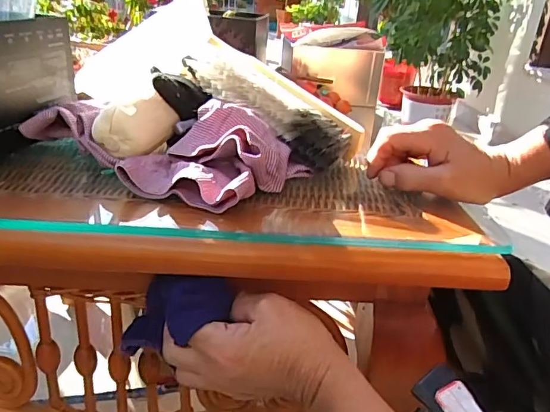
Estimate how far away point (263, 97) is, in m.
0.454
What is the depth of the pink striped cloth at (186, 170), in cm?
41.2
